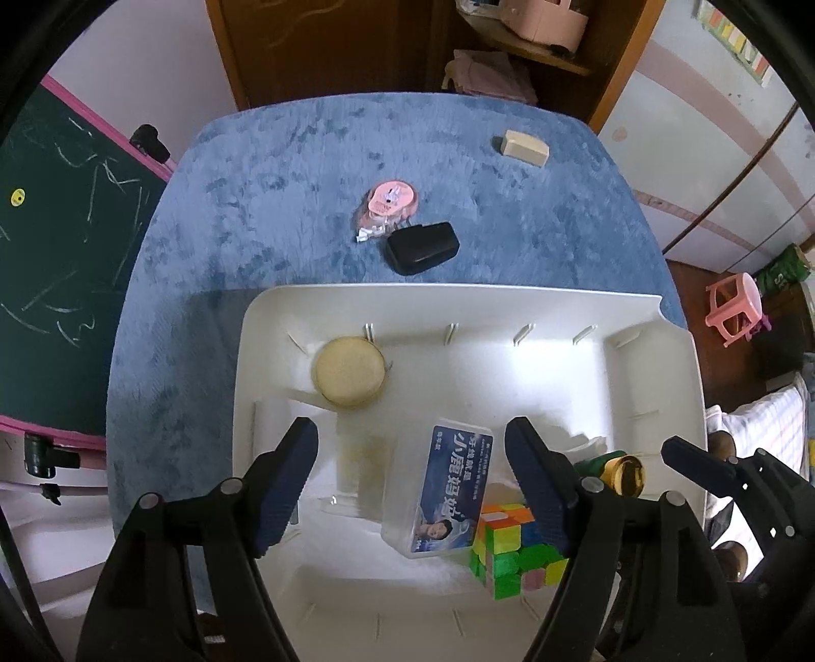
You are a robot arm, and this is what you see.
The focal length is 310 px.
Of the two, the round gold tin and the black adapter, the farther is the black adapter.
Of the two, the pink tape dispenser and the colour cube, the farther is the pink tape dispenser.
Of the two, the cream block and the gold cap, the farther is the cream block.
Of the two, the white bin and the blue label, the farther is the white bin.
The round gold tin has a width of 5.4 cm.
The cream block @ (525, 148) and the colour cube @ (515, 550) are 39.4 cm apart.
